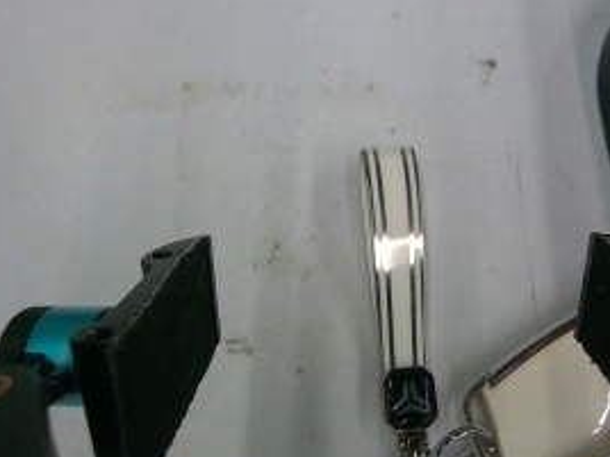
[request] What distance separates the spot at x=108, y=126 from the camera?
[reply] 188 millimetres
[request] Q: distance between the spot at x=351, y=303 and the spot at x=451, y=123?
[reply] 80 millimetres
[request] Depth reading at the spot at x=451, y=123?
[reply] 187 millimetres
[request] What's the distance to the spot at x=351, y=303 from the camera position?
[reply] 164 millimetres
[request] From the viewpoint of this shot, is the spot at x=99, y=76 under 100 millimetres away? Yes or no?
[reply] No
